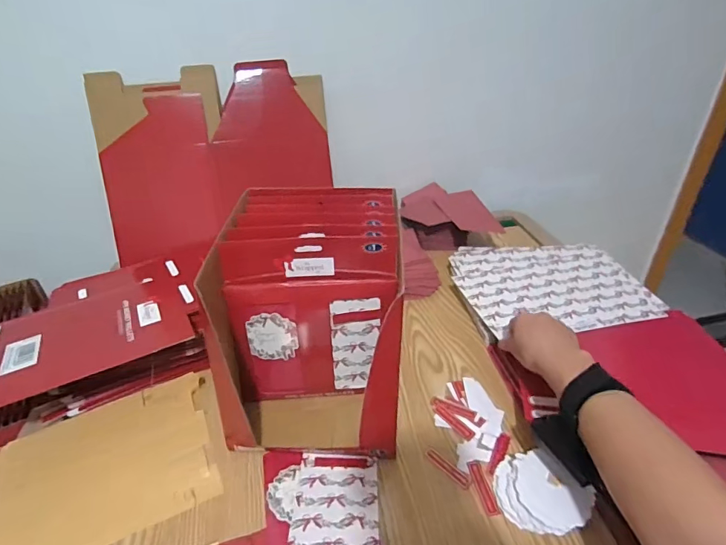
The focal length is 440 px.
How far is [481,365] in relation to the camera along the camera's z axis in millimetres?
630

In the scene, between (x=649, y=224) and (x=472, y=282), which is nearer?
(x=472, y=282)

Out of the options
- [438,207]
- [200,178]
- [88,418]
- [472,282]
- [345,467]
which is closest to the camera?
[345,467]

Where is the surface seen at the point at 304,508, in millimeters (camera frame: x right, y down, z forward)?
(-59, 231, 443)

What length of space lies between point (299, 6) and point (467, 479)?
1317 millimetres

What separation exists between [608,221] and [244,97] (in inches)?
39.91

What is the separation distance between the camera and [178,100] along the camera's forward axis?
0.73m

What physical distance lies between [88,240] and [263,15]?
31.24 inches

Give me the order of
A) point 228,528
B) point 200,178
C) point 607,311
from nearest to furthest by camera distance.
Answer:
point 228,528 → point 607,311 → point 200,178

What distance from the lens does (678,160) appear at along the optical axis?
3.556 feet

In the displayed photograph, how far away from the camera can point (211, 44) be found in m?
1.17

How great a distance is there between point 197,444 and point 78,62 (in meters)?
0.89

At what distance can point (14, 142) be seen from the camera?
0.85 m

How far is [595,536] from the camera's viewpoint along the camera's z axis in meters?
0.45

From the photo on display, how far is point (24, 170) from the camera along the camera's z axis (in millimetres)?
878

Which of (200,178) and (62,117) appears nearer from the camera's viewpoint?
(200,178)

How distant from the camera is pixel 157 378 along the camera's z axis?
0.59m

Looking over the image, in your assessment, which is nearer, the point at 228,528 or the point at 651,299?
the point at 228,528

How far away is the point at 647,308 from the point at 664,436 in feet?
1.17

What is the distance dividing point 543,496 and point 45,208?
1.06m

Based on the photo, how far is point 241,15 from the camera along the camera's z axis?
119.7 centimetres

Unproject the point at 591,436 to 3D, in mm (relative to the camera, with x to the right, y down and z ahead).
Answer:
(191, 137, 382)

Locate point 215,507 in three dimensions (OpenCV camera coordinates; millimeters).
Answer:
(-157, 247, 471)
